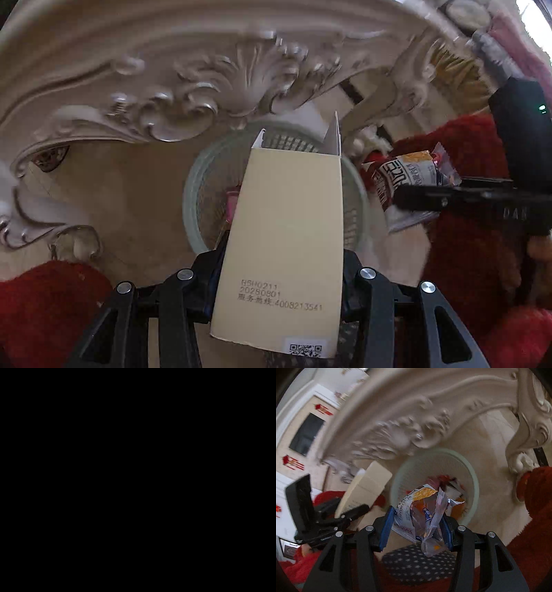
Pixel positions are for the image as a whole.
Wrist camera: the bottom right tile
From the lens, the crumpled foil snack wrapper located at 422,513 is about 10cm away.
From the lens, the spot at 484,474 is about 40cm away.
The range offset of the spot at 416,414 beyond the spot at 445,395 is 3cm.
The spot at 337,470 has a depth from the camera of 35cm.
